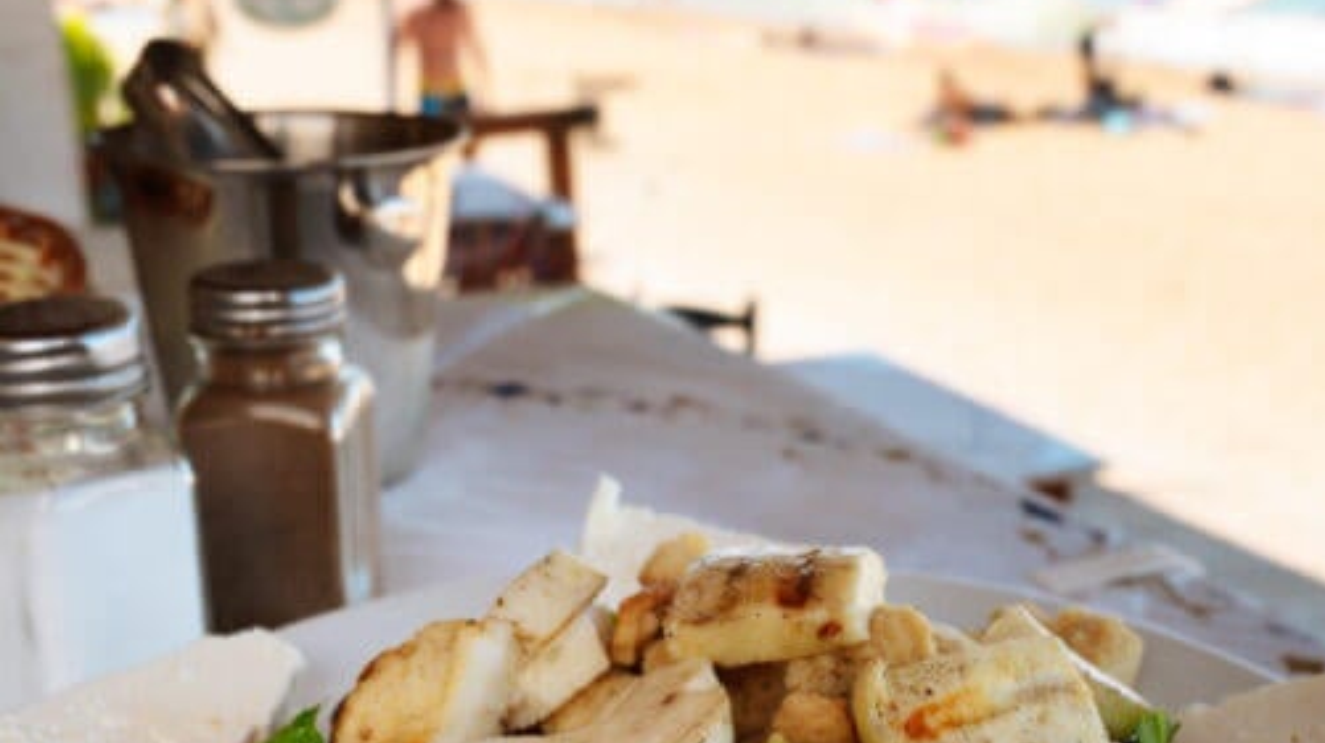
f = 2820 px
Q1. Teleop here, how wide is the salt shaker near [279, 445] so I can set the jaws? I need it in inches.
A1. 1.9 in

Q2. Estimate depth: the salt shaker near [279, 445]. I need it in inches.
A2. 29.1 in

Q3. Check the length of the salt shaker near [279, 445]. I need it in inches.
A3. 3.7 in

